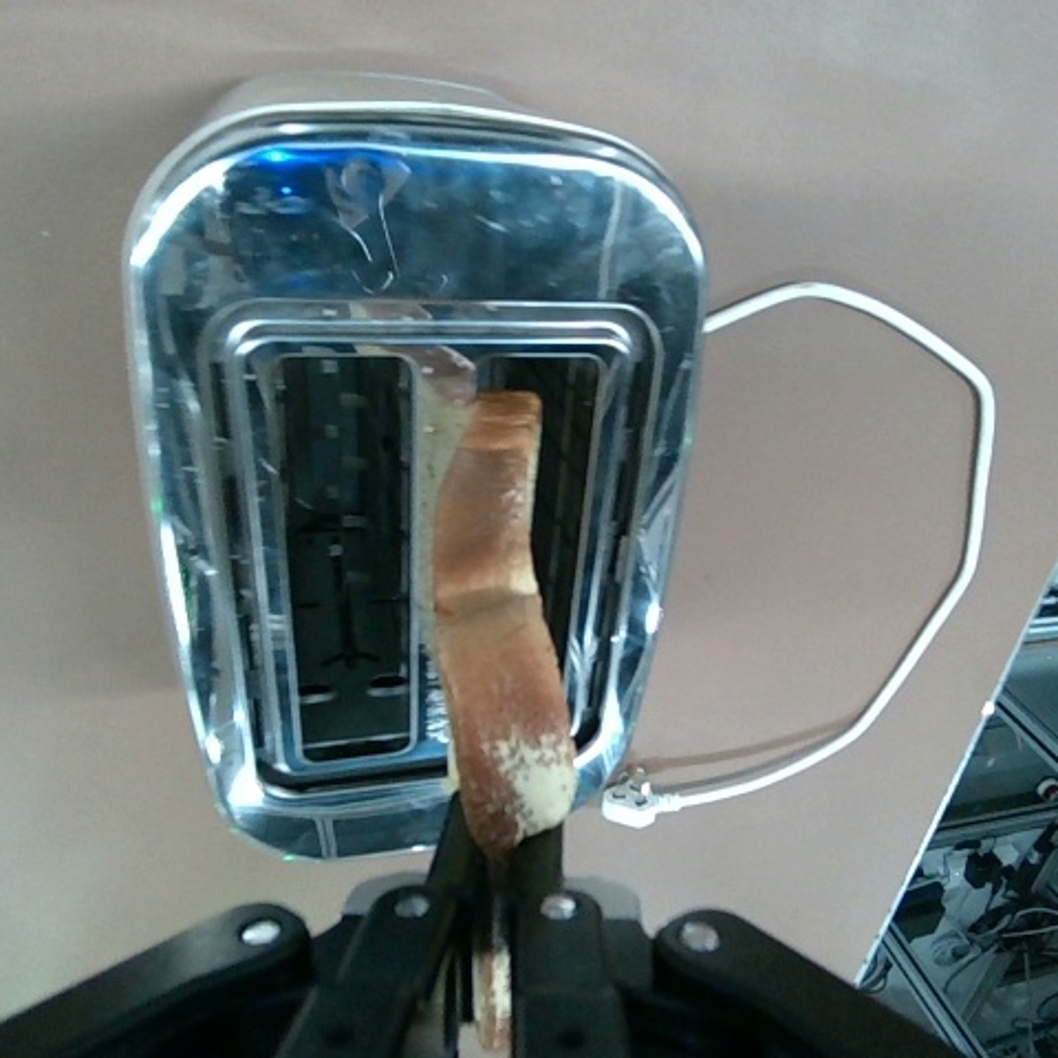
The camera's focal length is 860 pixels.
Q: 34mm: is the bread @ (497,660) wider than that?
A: no
